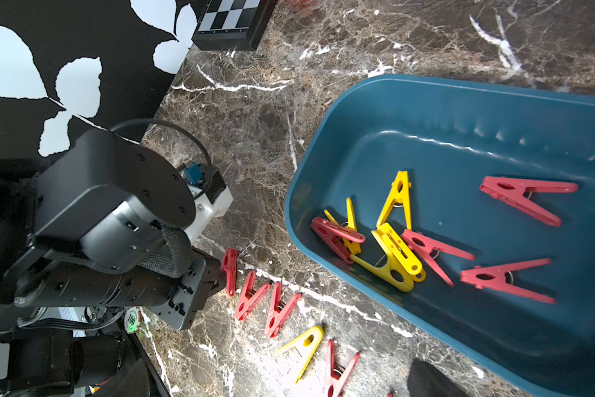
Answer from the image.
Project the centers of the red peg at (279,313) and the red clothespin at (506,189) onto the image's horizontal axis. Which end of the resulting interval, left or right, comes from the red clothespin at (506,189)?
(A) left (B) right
(B) right
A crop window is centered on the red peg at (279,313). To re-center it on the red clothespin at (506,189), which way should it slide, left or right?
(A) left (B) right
(B) right
